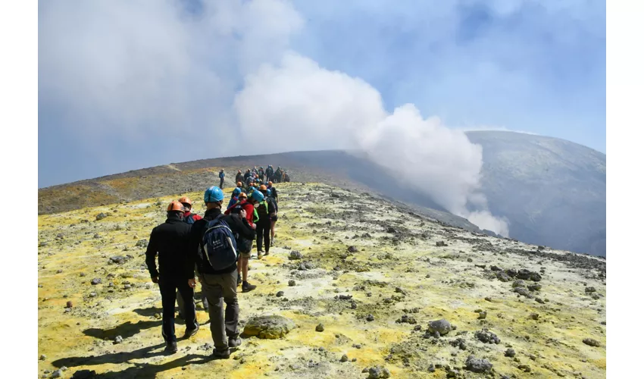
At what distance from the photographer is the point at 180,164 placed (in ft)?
213

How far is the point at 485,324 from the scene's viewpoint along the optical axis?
728cm

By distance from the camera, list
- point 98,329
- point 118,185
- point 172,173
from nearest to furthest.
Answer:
1. point 98,329
2. point 118,185
3. point 172,173

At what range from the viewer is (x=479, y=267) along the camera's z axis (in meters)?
11.8

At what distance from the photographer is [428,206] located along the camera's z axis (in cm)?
6619

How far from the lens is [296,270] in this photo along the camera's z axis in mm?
10891

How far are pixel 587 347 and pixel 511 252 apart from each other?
8.82 m

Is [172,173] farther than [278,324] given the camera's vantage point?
Yes

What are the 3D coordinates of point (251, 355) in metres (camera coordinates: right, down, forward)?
(-1.03, 2.41, 5.64)

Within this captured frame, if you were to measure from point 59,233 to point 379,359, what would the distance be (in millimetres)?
16751

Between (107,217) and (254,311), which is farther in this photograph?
(107,217)

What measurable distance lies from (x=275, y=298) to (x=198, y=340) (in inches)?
99.6

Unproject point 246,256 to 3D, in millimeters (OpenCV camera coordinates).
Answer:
(-1567, 1394, 8055)

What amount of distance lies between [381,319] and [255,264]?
16.1 ft

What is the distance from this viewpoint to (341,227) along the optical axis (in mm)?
18203

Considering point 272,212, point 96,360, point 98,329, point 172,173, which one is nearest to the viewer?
point 96,360

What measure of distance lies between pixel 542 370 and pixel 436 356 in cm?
150

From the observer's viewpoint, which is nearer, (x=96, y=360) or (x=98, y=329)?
(x=96, y=360)

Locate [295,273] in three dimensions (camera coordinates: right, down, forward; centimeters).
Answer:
(-72, 230, 1062)

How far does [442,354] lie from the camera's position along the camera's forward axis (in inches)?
236

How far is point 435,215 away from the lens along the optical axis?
138ft

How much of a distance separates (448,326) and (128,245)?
11615mm

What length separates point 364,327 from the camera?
7.05 m
